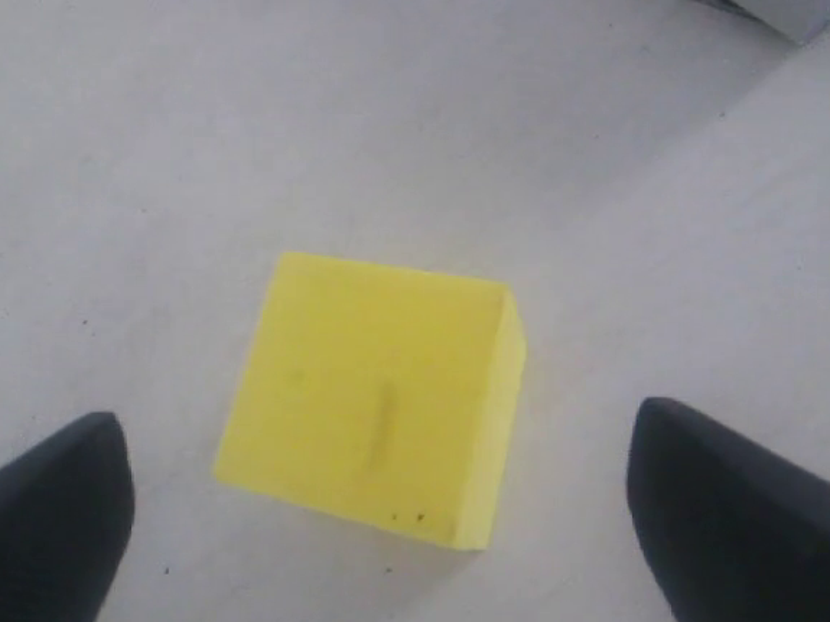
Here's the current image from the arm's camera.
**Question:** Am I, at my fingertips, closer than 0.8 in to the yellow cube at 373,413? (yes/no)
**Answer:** no

